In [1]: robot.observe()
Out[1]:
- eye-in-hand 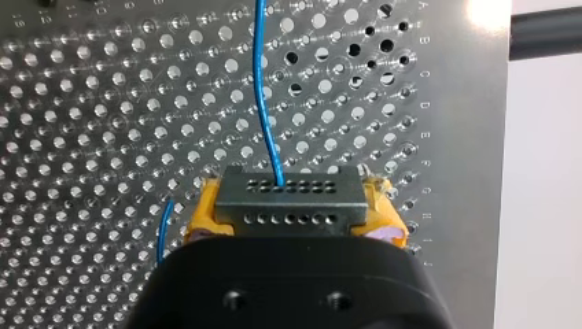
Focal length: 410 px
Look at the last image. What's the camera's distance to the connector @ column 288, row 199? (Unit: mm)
It's about 117 millimeters away.
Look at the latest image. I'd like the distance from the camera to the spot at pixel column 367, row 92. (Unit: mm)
286 millimeters or so.
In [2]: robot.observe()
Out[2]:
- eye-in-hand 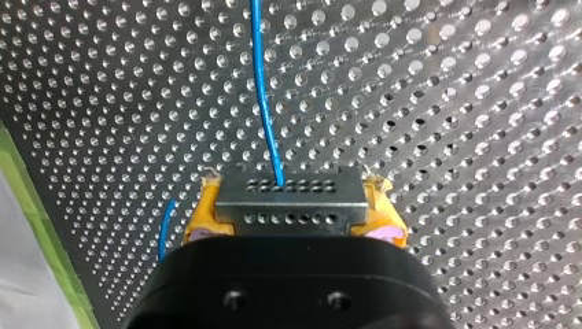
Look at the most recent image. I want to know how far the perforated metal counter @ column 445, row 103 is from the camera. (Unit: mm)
The camera is 277 millimeters from the perforated metal counter @ column 445, row 103.
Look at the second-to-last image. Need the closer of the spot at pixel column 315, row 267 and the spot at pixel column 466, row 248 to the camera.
The spot at pixel column 315, row 267 is nearer the lens.
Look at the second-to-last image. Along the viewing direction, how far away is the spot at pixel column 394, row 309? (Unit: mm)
That's 72 millimeters.
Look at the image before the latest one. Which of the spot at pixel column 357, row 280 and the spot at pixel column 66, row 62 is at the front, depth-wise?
The spot at pixel column 357, row 280 is nearer.
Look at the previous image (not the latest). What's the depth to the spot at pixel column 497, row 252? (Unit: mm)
Roughly 329 millimeters.
